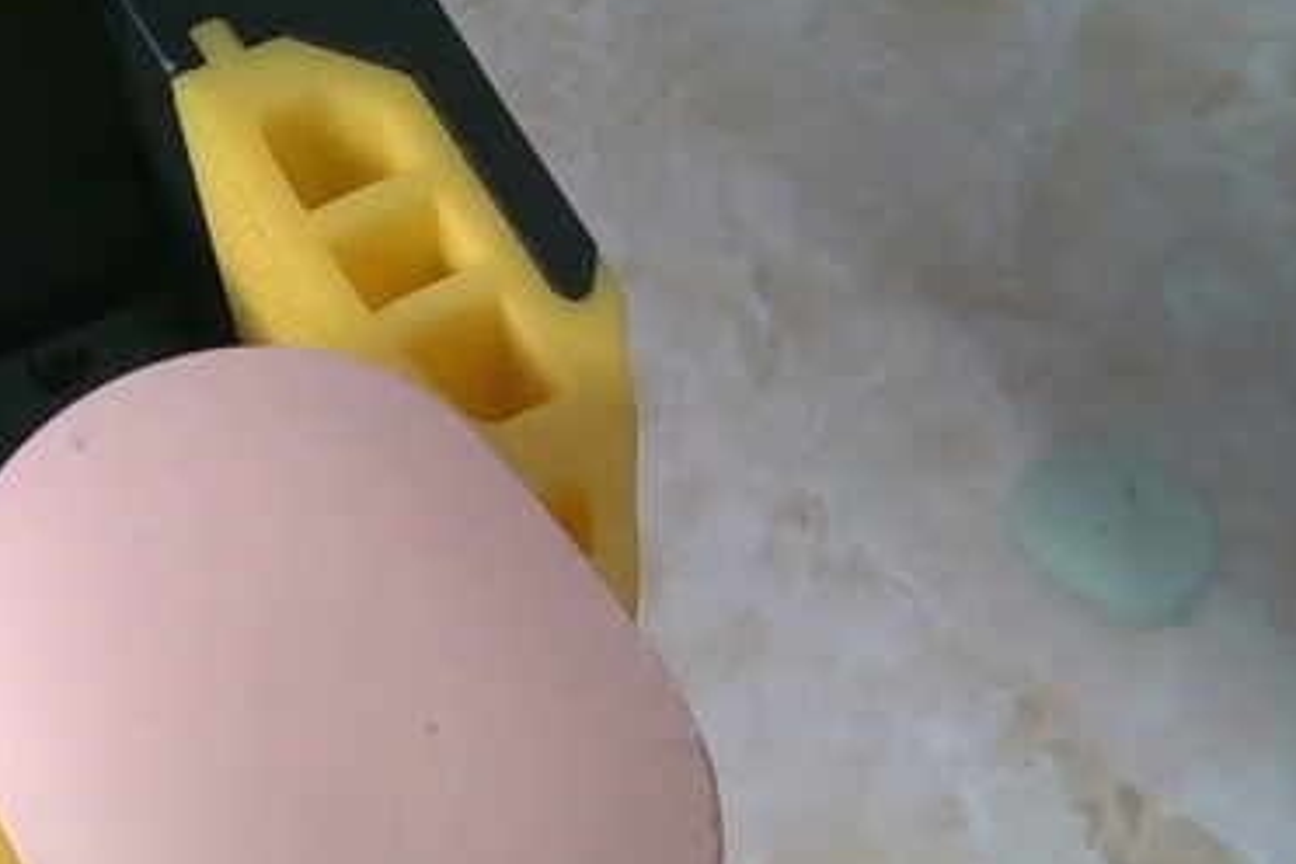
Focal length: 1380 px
### I'm wondering whether the green earbud is less wide than 120 millimetres.
(a) No
(b) Yes
(b)

### From the camera, how far is the case?
(a) 132 millimetres
(b) 80 millimetres
(c) 49 millimetres
(b)

### What's the camera's distance to the green earbud?
(a) 770 millimetres
(b) 385 millimetres
(b)

